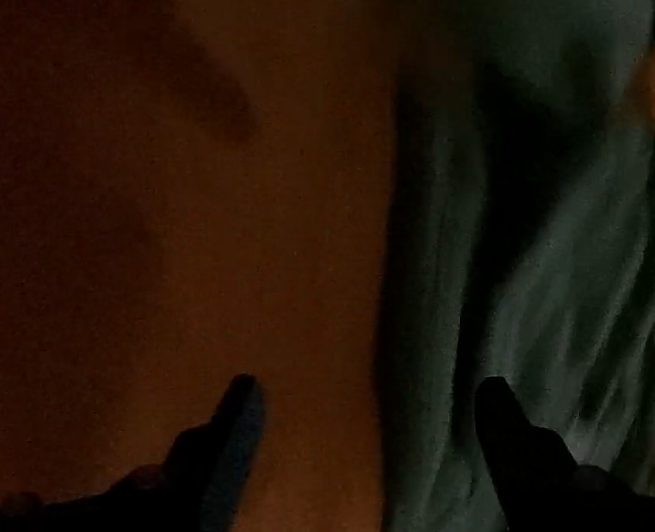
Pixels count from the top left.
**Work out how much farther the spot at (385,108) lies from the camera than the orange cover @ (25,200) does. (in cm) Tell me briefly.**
By about 6.6 cm.

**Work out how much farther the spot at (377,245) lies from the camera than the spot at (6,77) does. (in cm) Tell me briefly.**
By about 8.9 cm.

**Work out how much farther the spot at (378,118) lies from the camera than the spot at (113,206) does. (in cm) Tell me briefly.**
By about 5.0 cm.

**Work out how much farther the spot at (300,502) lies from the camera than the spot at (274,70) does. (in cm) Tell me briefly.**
By about 4.3 cm.

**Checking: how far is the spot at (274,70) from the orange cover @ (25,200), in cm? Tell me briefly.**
I'd say 8.5 cm.

